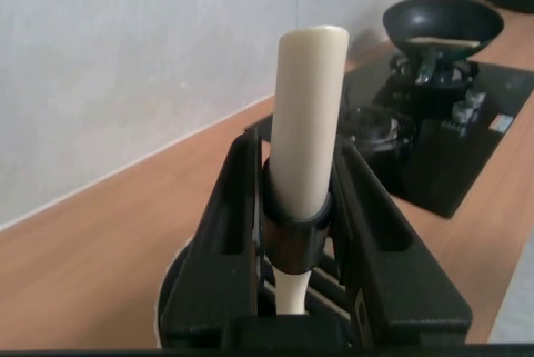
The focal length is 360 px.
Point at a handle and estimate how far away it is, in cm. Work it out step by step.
Position in the image: (426, 69)
Edges: (421, 84), (434, 49)
Size in the image = √((434 - 421)² + (84 - 49)²) = 37 px
True size ≈ 7.4 cm
Depth = focal length × true size / size in the image = 360 × 7.4 / 37 = 72.0 cm
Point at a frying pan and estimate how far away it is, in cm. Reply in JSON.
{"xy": [443, 18], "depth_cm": 89.9}
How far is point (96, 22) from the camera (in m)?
0.540
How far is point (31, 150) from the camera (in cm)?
54.7
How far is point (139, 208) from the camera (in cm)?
56.1
